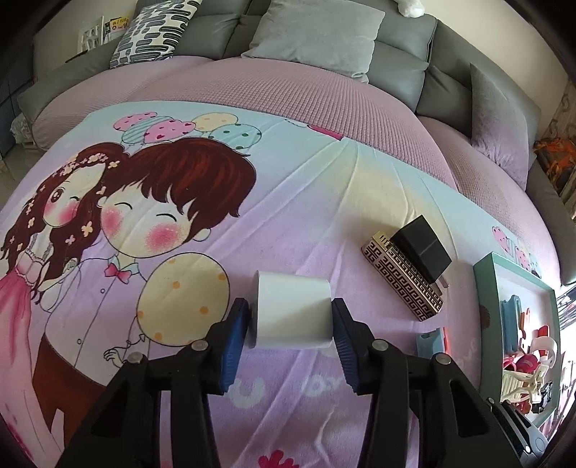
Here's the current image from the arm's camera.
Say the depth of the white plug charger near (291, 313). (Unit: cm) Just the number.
10.7
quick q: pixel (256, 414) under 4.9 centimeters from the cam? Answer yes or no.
No.
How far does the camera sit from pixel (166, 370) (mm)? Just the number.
65
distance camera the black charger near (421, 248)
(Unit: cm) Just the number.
15.0
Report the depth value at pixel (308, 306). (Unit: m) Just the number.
0.111
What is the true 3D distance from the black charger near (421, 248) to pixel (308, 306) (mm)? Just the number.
106
